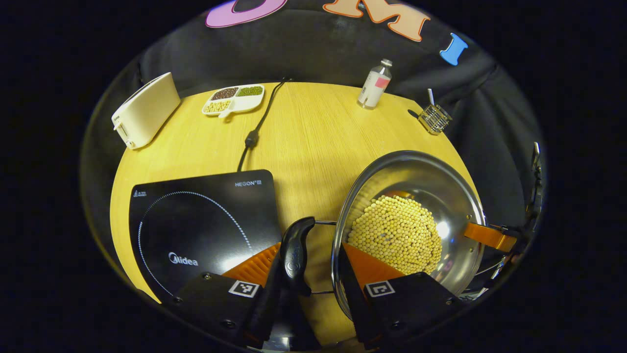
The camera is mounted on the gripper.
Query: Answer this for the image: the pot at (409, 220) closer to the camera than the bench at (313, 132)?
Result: yes
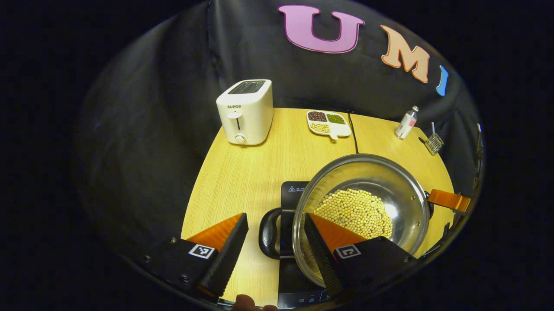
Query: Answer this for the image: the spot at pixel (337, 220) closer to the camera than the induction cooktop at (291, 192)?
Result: yes
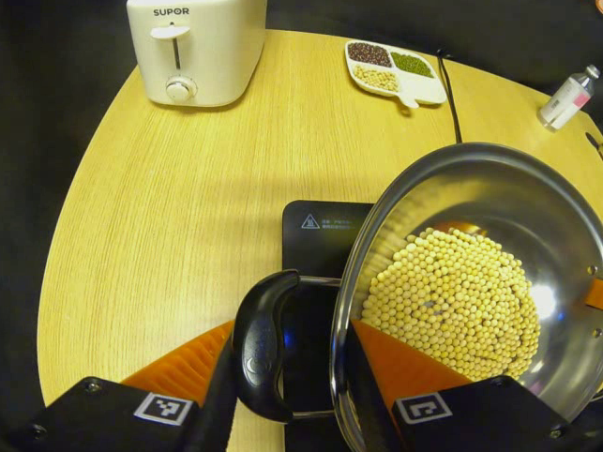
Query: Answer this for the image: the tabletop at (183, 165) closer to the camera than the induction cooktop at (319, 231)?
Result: no
